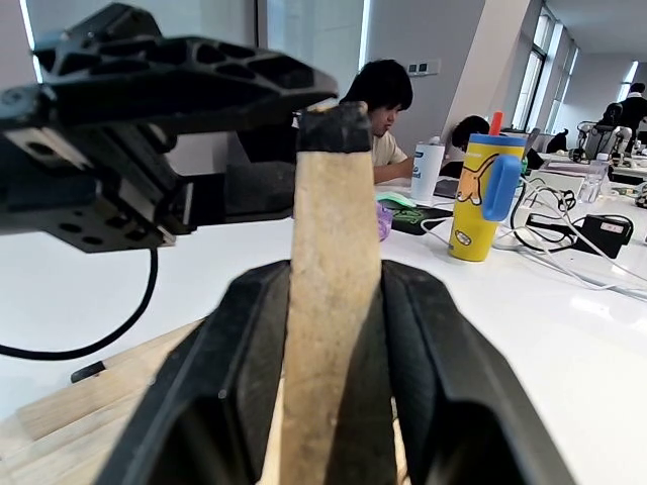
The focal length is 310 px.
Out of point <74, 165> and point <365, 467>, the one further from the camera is point <74, 165>.
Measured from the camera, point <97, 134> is 10.8 cm away.
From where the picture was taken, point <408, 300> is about 6.9 cm away.
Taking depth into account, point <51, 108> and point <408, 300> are 12.0 cm apart.
